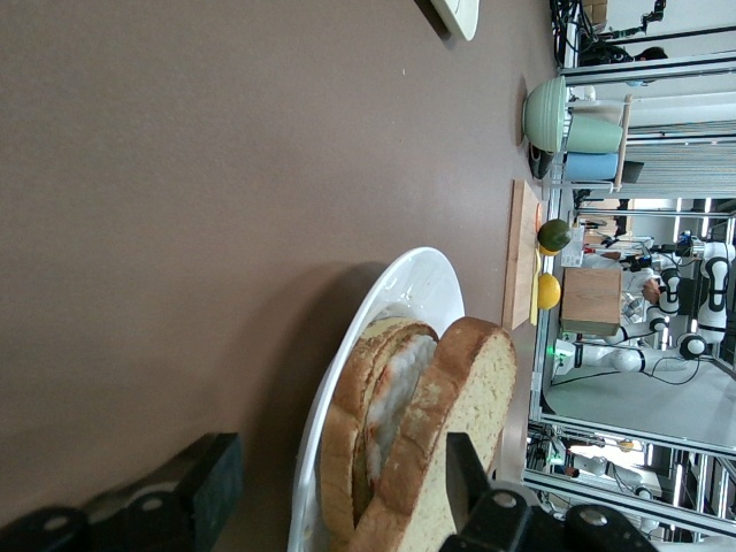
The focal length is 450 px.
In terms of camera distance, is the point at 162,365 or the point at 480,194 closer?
the point at 162,365

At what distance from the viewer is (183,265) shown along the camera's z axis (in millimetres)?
131

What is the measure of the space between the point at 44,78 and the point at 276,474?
15.4cm

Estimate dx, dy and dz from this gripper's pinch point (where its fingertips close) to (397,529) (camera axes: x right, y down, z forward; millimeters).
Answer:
(21, 37, 13)

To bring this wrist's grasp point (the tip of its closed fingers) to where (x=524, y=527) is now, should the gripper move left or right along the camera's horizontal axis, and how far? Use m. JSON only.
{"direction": "right", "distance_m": 0.045}

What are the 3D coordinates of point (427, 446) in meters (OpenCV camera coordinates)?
(0.023, 0.068, 0.183)

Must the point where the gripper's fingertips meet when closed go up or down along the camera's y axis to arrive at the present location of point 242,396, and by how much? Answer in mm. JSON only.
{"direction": "up", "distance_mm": 21}

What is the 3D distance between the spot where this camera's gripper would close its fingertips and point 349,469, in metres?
0.03

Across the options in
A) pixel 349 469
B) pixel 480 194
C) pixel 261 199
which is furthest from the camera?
pixel 480 194

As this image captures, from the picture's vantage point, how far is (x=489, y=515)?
103 mm

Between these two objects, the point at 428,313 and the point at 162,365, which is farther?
the point at 428,313

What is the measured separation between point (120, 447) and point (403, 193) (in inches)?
8.44

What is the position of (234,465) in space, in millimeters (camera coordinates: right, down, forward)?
(-46, 61, 147)

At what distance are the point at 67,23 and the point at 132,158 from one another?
0.03 meters

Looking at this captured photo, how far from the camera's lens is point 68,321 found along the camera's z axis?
102 mm

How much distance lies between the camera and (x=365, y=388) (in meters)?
0.20

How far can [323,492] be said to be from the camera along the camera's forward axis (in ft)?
0.65

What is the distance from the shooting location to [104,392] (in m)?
0.11

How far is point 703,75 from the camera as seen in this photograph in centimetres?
113.0

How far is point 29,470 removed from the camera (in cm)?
9.8

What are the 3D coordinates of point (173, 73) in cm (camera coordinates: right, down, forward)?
(-5.5, -5.8, 12.3)

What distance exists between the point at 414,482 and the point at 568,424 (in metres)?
2.04

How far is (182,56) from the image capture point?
0.12 metres

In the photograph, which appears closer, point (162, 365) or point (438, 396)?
point (162, 365)

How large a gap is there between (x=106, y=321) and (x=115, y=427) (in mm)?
28

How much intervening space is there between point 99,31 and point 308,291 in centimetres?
11.6

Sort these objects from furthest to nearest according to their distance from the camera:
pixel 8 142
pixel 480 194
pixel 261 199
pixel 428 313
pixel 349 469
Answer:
pixel 480 194
pixel 428 313
pixel 349 469
pixel 261 199
pixel 8 142
